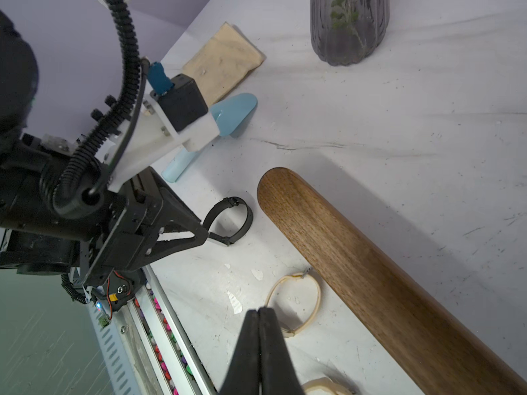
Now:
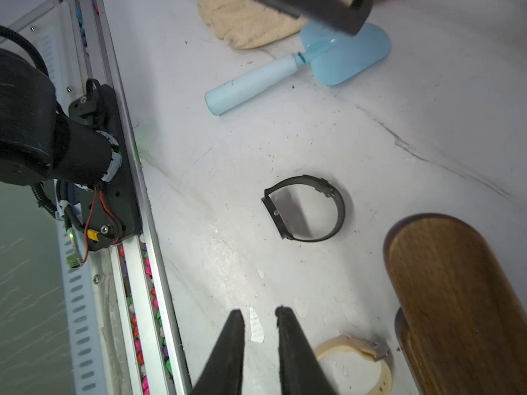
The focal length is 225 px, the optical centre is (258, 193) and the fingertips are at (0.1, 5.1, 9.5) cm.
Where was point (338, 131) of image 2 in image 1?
[244, 157]
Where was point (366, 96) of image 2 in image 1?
[253, 131]
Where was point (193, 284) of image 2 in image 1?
[188, 297]
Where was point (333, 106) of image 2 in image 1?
[238, 144]
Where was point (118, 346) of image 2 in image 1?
[149, 372]
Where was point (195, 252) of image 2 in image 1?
[183, 274]
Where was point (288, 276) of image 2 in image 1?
[244, 258]
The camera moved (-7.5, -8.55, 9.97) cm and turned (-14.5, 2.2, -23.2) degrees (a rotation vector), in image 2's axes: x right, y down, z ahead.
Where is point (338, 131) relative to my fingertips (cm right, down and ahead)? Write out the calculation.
In image 1: (244, 157)
Lens distortion: small
Corrected for the turn = (244, 157) rotated by (14.5, -2.2, 23.2) degrees = (263, 91)
Parallax in x = 263 - 338 = -75 px
Pixels from centre = 263 - 258 = 5 px
Depth = (focal length × move right - pixels from centre × move ahead) / parallax = (225 × (-7.5) - 5 × 9.97) / (-75) = (-1687.5 - 49.85) / (-75) = -1737.35 / (-75) = 23.2 cm
Right of the camera ≈ 8.3 cm
Down from the camera ≈ -6.0 cm
Offset = (right, down, depth) - fingertips = (8.3, -6.0, 23.2) - (0.1, 5.1, 9.5) = (8.2, -11.1, 13.7) cm
Between the fingers? no
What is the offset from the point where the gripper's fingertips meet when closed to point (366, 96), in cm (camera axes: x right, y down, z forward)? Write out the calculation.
In image 1: (253, 131)
Lens distortion: small
Corrected for the turn = (253, 131) rotated by (14.5, -2.2, 23.2) degrees = (283, 67)
Parallax in x = 283 - 366 = -83 px
Pixels from centre = 283 - 258 = 25 px
Depth = (focal length × move right - pixels from centre × move ahead) / parallax = (225 × (-7.5) - 25 × 9.97) / (-83) = (-1687.5 - 249.25) / (-83) = -1936.75 / (-83) = 23.3 cm
Right of the camera ≈ 11.3 cm
Down from the camera ≈ -9.4 cm
Offset = (right, down, depth) - fingertips = (11.3, -9.4, 23.3) - (0.1, 5.1, 9.5) = (11.2, -14.5, 13.8) cm
Between the fingers? no
